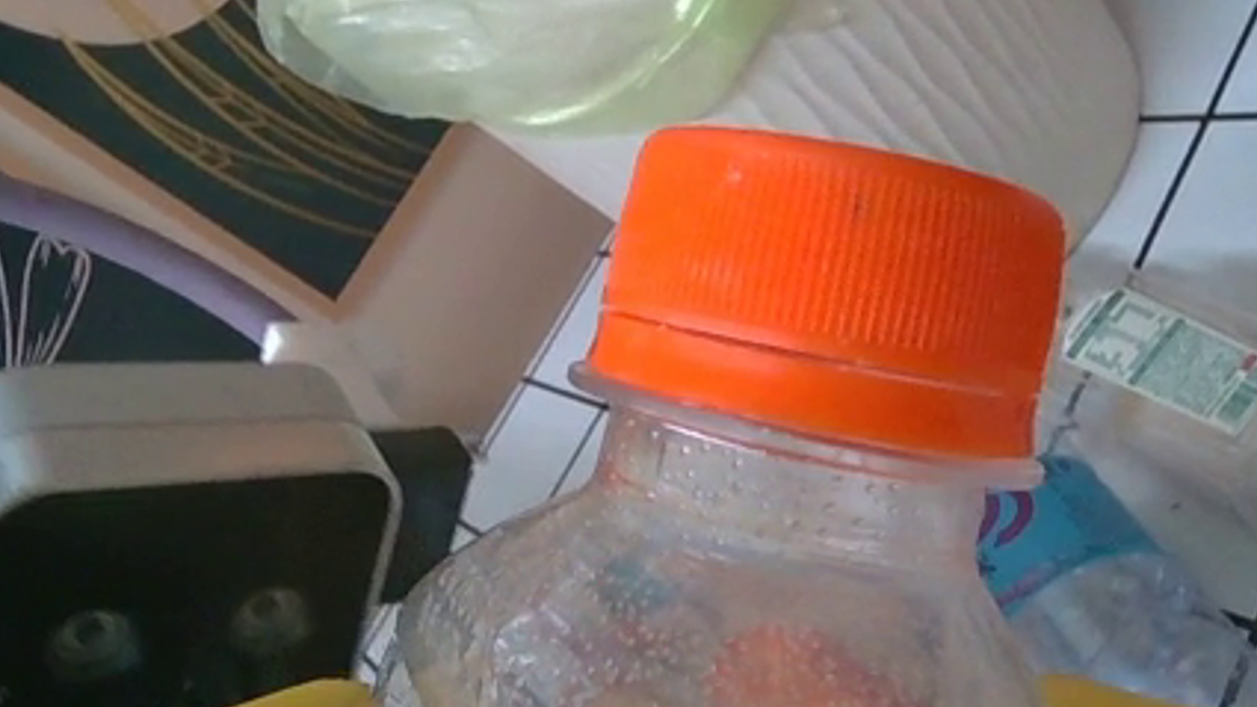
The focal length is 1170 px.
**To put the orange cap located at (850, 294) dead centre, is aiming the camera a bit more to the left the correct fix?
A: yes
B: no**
B

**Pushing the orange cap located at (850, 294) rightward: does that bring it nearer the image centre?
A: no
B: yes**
A

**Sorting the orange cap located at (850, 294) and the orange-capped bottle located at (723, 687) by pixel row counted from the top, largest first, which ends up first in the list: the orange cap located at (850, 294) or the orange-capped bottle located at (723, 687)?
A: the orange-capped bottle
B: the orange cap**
A

